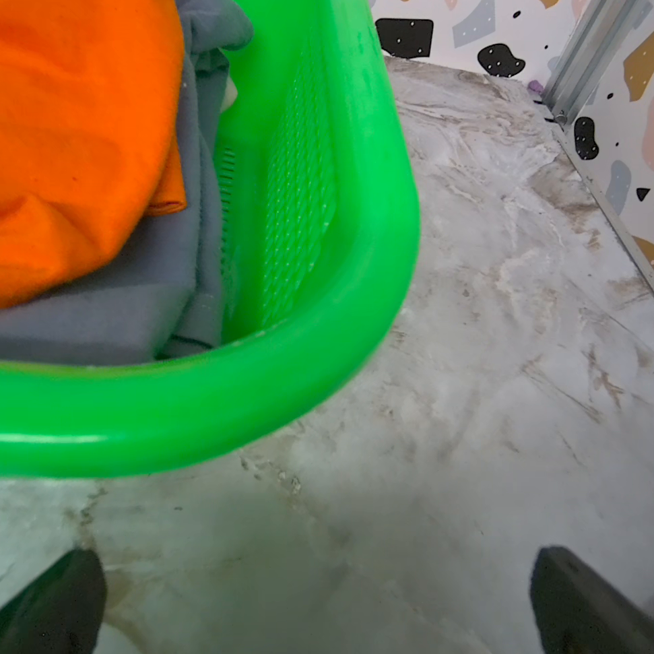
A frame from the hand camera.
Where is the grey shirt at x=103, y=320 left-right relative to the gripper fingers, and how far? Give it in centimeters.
Probably 5.3 cm left.
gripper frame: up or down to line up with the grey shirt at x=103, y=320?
You'd move up.
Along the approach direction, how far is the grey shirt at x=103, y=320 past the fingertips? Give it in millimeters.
It's 34 mm.
